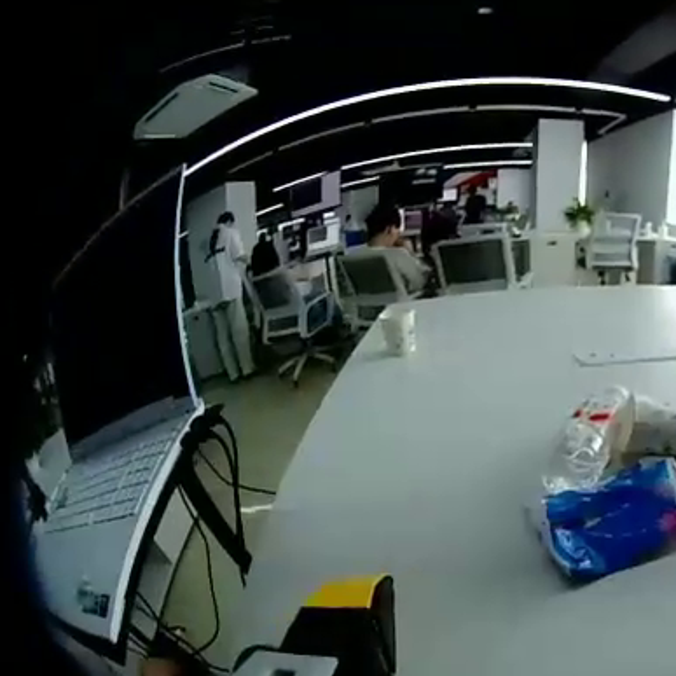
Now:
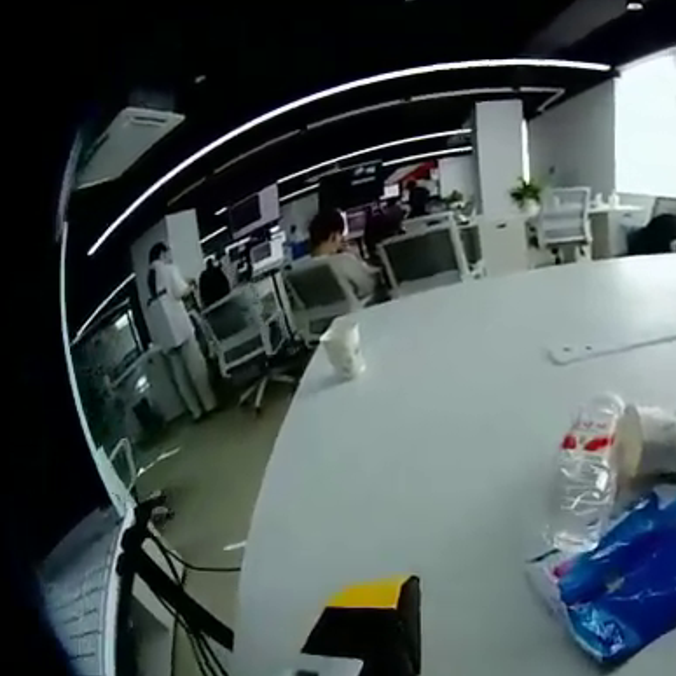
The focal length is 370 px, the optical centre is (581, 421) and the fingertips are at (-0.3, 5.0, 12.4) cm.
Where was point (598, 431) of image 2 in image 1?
[601, 409]
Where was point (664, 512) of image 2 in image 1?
[641, 474]
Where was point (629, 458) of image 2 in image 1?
[623, 436]
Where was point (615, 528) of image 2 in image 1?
[603, 485]
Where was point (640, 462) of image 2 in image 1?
[630, 439]
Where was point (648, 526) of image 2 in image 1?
[627, 482]
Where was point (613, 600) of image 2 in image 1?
[590, 534]
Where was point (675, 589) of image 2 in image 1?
[639, 531]
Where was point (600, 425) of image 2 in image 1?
[604, 405]
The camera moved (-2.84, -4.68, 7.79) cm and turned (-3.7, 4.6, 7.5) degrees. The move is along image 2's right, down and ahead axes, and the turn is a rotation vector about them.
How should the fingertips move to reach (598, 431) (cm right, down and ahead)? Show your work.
Match in image 1: (601, 409)
Lens distortion: small
Corrected for the turn = (601, 409) rotated by (3.7, -4.6, -7.5) degrees = (568, 385)
Shift in y = 385 - 431 = -46 px
Pixels from centre = 385 - 421 = -36 px
Depth = (focal length * move down - pixels from centre * move ahead) / shift = (370 * (-4.68) - (-36) * 7.79) / (-46) = (-1731.6 - (-280.44)) / (-46) = -1451.16 / (-46) = 31.5 cm
Right of the camera = (x - centre x) * depth / focal length = (598 - 581) * 31.5 / 370 = 1.4 cm
Down from the camera = (y - centre y) * depth / focal length = (431 - 421) * 31.5 / 370 = 0.9 cm
From the fingertips = (right, down, depth) - fingertips = (1.4, 0.9, 31.5) - (-0.3, 5.0, 12.4) = (1.7, -4.1, 19.1) cm
If I closed now, would that point be between the fingertips? no
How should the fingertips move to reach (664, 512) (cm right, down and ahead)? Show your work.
Match in image 1: (641, 474)
Lens distortion: small
Corrected for the turn = (641, 474) rotated by (3.7, -4.6, -7.5) degrees = (615, 443)
Shift in y = 443 - 512 = -69 px
Pixels from centre = 443 - 421 = 22 px
Depth = (focal length * move down - pixels from centre * move ahead) / shift = (370 * (-4.68) - 22 * 7.79) / (-69) = (-1731.6 - 171.38) / (-69) = -1902.98 / (-69) = 27.6 cm
Right of the camera ~ 6.4 cm
Down from the camera ~ 7.0 cm
From the fingertips = (right, down, depth) - fingertips = (6.4, 7.0, 27.6) - (-0.3, 5.0, 12.4) = (6.7, 2.0, 15.2) cm
If I closed now, would that point be between the fingertips? no
